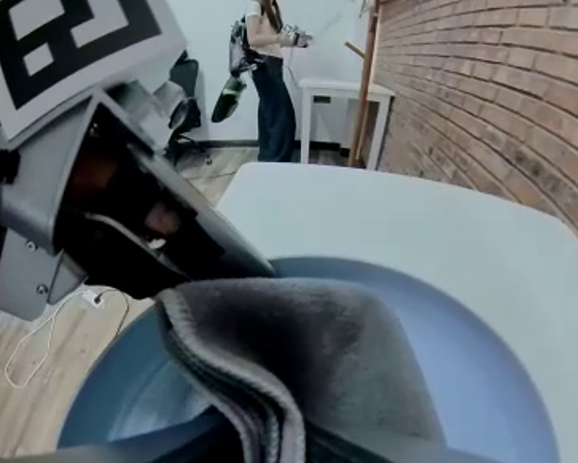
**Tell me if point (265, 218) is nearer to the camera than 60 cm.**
Yes

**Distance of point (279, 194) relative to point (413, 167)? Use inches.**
43.3

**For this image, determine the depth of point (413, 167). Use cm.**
115.7

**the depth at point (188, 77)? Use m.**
2.082

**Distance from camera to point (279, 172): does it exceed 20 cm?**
Yes

